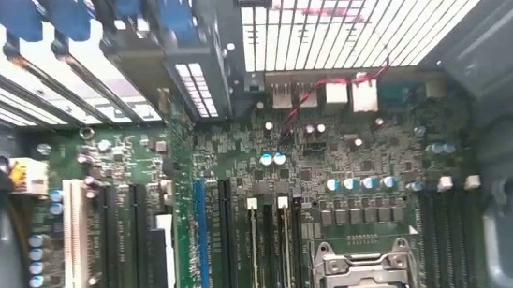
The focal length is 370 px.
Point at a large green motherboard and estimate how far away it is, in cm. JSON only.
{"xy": [270, 214], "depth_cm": 26.2}
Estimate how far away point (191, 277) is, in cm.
21.9
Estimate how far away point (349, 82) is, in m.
0.246
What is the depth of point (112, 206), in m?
0.257
